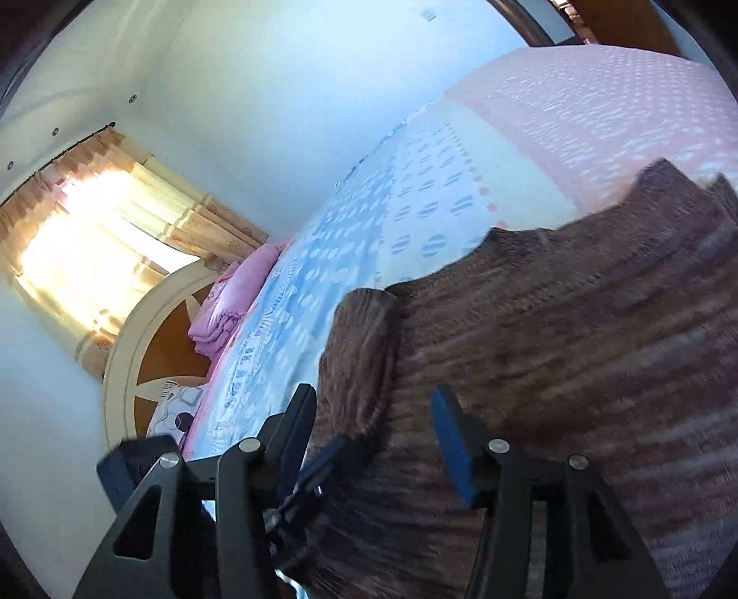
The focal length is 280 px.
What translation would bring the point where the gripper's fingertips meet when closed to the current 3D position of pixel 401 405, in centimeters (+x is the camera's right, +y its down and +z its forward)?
(1.8, 2.1, 4.9)

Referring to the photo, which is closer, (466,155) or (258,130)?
(466,155)

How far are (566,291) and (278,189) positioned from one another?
248.1 centimetres

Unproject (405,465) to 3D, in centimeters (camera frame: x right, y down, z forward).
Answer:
(1.9, 8.4, 14.5)

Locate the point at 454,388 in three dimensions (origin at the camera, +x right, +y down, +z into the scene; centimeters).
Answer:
(4.8, 4.1, 15.6)

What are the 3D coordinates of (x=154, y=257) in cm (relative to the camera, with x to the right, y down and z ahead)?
(-129.4, -35.4, 129.2)

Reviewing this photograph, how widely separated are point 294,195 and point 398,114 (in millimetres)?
1101

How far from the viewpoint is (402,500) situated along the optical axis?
0.429 feet

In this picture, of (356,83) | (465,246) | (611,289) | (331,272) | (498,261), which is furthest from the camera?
(356,83)

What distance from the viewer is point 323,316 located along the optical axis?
40.8cm

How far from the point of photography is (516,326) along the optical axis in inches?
5.74

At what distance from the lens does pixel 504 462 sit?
6.6cm

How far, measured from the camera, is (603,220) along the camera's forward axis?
0.12m

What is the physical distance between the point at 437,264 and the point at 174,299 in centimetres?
155.9

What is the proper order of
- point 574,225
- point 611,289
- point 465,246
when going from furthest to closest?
point 465,246 → point 574,225 → point 611,289

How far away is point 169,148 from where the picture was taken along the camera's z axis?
5.470 feet

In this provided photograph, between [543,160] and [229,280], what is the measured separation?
4.582 ft

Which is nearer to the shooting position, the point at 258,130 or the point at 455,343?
the point at 455,343

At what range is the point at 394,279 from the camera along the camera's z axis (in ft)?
0.99

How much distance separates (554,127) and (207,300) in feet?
5.26

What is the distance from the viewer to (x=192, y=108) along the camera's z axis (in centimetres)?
153.9

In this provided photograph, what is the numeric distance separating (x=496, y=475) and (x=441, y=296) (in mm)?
170

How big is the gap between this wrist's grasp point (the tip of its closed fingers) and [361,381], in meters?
0.07

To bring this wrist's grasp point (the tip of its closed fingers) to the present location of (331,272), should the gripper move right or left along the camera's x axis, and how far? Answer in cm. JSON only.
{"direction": "left", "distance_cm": 7.3}

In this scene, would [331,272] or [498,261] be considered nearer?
[498,261]

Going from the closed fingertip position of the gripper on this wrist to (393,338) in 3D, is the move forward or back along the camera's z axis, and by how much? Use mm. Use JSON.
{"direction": "forward", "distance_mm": 86}

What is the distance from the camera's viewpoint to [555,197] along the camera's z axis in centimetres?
17.7
